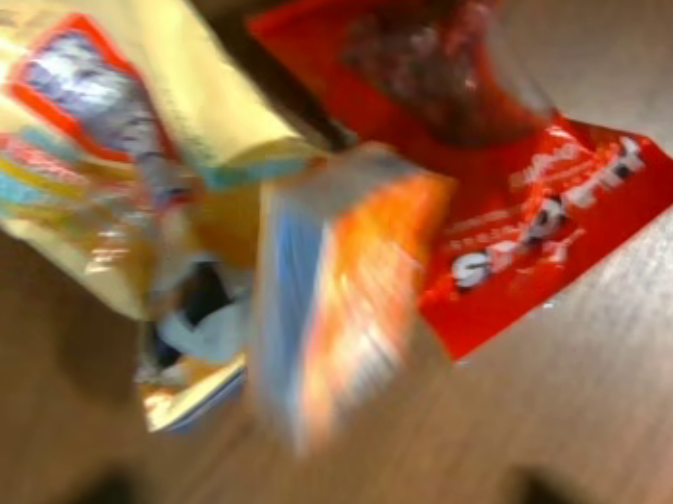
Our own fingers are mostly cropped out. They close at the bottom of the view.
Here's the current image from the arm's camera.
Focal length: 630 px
If the end effector travels 10cm straight along where it's pointed, does it stop short of the red bag @ (389, 39)? Answer yes or no.
Yes.
I'm trying to aim at the red bag @ (389, 39) — tell me the sideways and up/down shift.
Right by 2.4cm, then up by 5.1cm.
